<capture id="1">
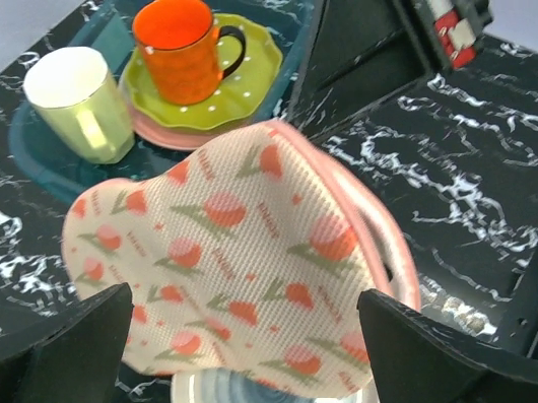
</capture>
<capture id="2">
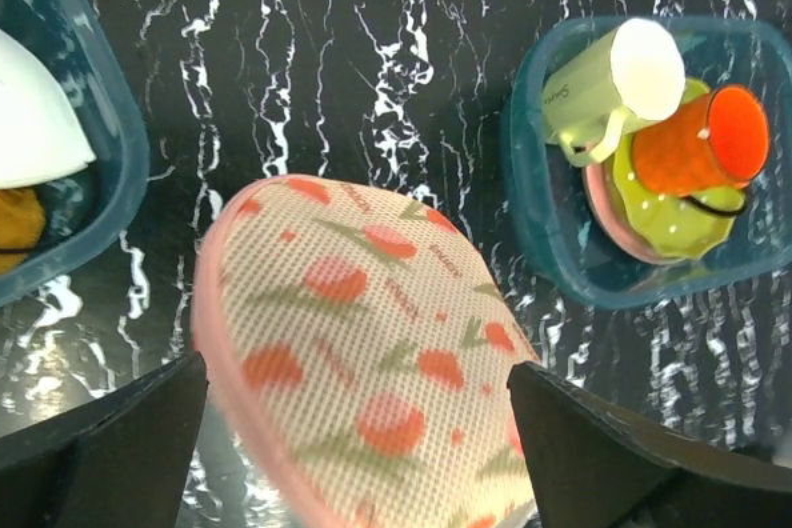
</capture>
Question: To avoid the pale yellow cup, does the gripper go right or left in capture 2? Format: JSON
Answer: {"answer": "left"}

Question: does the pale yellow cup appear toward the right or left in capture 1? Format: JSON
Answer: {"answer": "left"}

